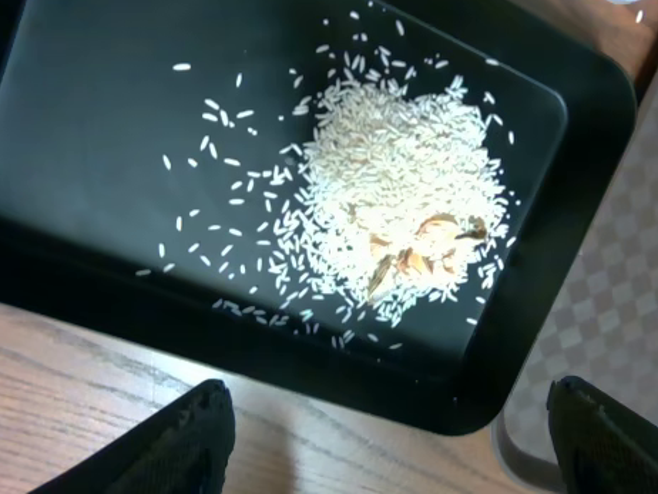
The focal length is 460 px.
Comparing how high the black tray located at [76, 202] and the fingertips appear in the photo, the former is higher.
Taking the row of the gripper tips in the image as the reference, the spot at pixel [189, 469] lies below it.
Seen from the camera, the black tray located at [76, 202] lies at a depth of 208 millimeters.
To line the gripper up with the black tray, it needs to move 140 millimeters to the left.
